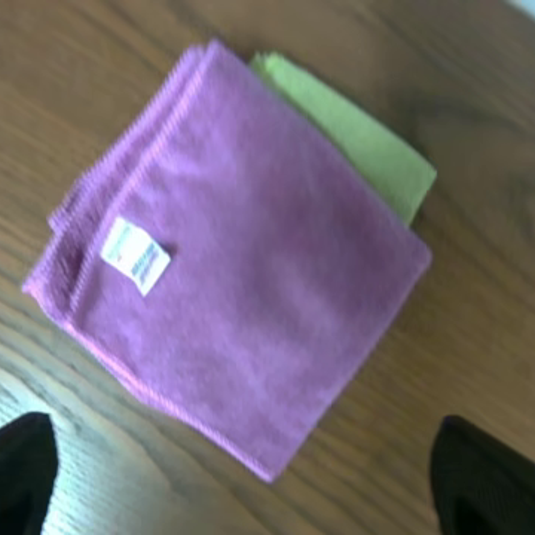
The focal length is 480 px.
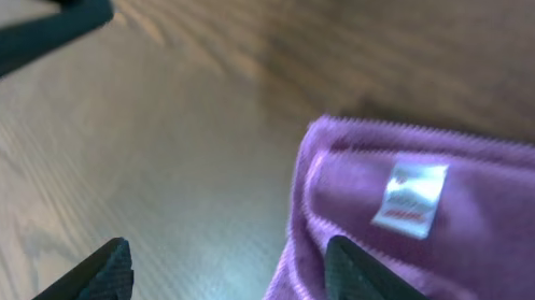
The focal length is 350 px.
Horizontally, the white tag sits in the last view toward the right.
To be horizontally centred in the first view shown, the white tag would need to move right.
